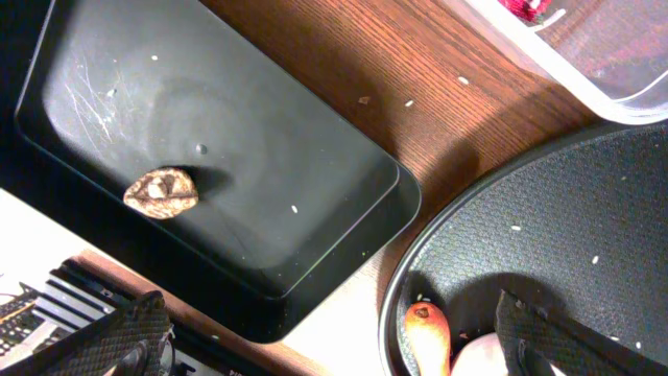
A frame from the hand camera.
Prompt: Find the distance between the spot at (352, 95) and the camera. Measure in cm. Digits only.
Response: 22.1

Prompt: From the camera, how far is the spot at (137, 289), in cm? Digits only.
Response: 31.5

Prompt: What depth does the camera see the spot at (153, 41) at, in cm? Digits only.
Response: 21.6

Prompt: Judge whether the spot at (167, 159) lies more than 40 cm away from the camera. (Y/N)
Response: N

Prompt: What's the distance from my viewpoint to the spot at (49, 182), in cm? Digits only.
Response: 24.7

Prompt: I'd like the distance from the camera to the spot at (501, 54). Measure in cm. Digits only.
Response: 20.4

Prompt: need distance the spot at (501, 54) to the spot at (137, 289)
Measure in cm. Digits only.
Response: 35.3

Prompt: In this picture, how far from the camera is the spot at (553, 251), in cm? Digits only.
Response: 25.2

